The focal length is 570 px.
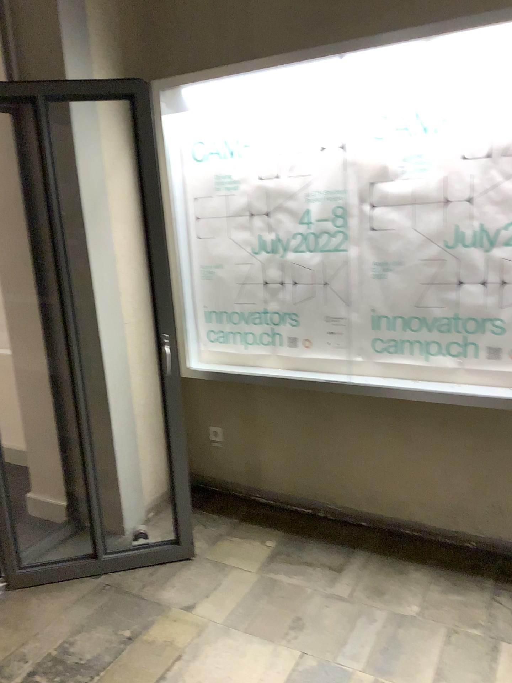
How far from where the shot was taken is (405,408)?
267 cm

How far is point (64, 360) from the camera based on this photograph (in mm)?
2455

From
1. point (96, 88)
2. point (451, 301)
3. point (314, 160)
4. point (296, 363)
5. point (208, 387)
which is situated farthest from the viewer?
point (208, 387)

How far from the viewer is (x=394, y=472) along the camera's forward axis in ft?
9.04

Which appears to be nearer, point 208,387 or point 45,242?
point 45,242

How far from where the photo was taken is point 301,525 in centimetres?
290

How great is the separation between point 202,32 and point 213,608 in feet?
8.67

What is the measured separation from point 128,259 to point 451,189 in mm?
1387

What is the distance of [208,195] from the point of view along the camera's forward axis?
9.50 feet

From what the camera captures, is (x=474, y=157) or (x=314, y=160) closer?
(x=474, y=157)

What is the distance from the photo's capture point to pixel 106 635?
2.20m

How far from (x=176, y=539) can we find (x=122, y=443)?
548mm

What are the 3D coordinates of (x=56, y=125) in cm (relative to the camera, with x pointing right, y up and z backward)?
(-79, 83, -226)

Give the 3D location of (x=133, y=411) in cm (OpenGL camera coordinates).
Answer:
(-62, -39, -288)

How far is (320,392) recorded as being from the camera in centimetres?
284

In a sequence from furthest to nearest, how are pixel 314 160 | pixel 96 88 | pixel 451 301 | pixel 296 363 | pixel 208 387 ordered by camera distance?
1. pixel 208 387
2. pixel 296 363
3. pixel 314 160
4. pixel 451 301
5. pixel 96 88

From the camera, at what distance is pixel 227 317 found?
300 cm

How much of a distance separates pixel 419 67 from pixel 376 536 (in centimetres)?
210

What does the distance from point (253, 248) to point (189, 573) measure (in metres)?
1.56

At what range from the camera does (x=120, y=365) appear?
281 cm

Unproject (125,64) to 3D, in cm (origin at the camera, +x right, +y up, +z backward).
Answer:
(-63, 132, -277)

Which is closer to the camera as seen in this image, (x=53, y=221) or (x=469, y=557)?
(x=53, y=221)

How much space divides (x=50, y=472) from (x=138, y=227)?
1.57 metres
